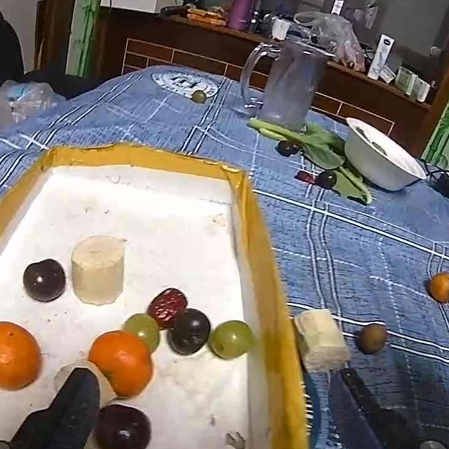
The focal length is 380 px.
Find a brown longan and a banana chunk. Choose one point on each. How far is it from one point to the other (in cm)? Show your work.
Brown longan: pixel (372, 338), depth: about 25.8 cm
Banana chunk: pixel (97, 268), depth: about 22.3 cm
Gap in the image plane: about 19.4 cm
Depth gap = 25.8 - 22.3 = 3.5 cm
Distance = sqrt(gap in the image plane^2 + depth gap^2) = sqrt(19.4^2 + 3.5^2) = 19.7 cm
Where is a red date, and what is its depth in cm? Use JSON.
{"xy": [169, 305], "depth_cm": 23.2}
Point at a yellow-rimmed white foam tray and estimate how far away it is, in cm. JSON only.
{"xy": [269, 289], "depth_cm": 22.8}
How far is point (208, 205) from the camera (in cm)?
34.7
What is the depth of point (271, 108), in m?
0.55
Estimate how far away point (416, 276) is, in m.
0.37
